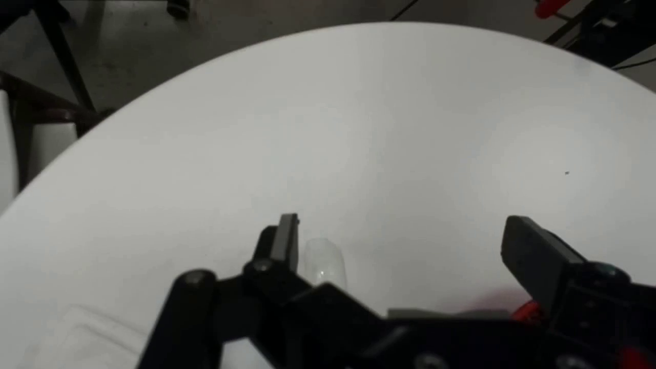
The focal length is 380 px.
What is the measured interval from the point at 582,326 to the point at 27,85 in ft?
2.670

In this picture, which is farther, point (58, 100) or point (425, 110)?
point (58, 100)

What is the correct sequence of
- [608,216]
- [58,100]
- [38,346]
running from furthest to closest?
[58,100] > [608,216] > [38,346]

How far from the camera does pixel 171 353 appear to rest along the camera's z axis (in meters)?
0.081

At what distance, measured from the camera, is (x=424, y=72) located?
1.207 ft

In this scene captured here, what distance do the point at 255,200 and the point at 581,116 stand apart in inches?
12.87

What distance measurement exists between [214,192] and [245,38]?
38.80 inches

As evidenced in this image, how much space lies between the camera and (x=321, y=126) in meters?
0.357

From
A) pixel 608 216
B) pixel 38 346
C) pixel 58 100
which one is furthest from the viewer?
pixel 58 100

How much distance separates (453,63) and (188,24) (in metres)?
1.066

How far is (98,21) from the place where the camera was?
1173mm

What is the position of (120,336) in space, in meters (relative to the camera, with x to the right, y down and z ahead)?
(-0.176, 0.128, 0.319)

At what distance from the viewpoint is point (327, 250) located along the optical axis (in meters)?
0.341

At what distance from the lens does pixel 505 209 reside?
0.355 meters

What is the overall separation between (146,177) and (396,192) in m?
0.229

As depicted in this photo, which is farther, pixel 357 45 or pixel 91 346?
pixel 357 45

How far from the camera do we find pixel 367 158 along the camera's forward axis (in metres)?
0.355

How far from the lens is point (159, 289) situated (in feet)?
1.080

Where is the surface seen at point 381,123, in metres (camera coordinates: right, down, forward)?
(0.051, -0.059, 0.360)

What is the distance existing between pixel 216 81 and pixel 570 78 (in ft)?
1.137

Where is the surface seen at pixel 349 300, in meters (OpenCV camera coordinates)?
(0.005, 0.028, 0.093)

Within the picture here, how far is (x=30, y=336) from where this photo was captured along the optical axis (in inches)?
12.08
